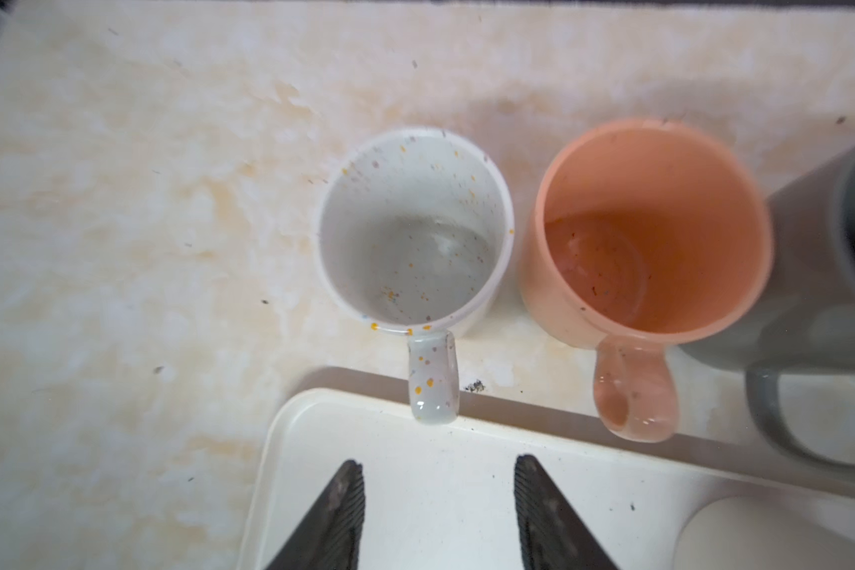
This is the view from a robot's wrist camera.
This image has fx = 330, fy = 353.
Operator: If you counted objects on each side of the photo's vertical midline, which side's count, left or right, would leave out the orange mug at (648, 252)?
Robot: Left
Operator: Which side of centre, right or left, is the only one the orange mug at (648, 252) is present in?
Robot: Right
Operator: Moving rightward in the image from the white ceramic mug at (392, 204), is the gripper heading toward or away from the glossy black ceramic mug at (827, 269)?
Robot: Toward
Operator: Shifting the white ceramic mug at (392, 204) which way, right or left in the camera view, would widen the horizontal gap between it and the glossy black ceramic mug at (827, 269)?
Robot: Left
